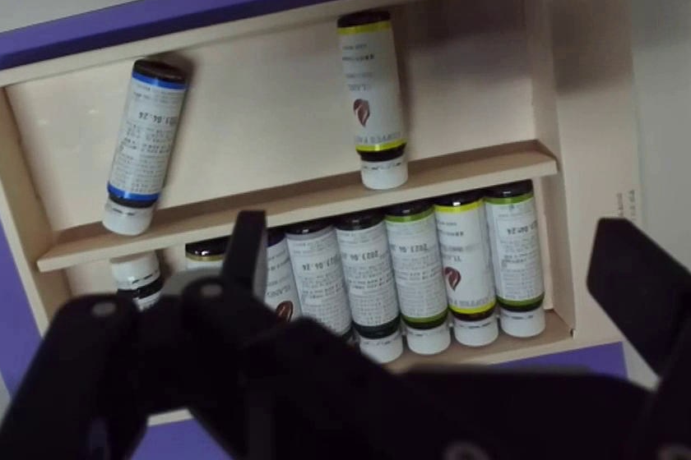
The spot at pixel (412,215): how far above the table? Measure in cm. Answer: Its height is 2.2 centimeters.
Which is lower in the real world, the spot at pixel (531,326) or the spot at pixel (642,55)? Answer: The spot at pixel (642,55) is lower.
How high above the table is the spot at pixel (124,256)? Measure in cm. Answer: It's 2.2 centimeters up.
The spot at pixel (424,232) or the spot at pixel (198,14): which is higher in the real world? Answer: The spot at pixel (424,232) is higher.
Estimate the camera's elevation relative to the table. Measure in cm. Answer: The camera is at 28.9 centimeters.
